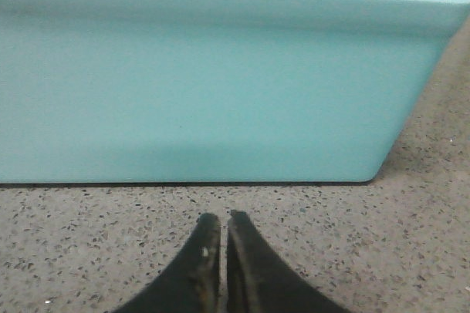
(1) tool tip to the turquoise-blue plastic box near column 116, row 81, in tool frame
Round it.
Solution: That's 4 cm left, 4 cm up and 6 cm forward.
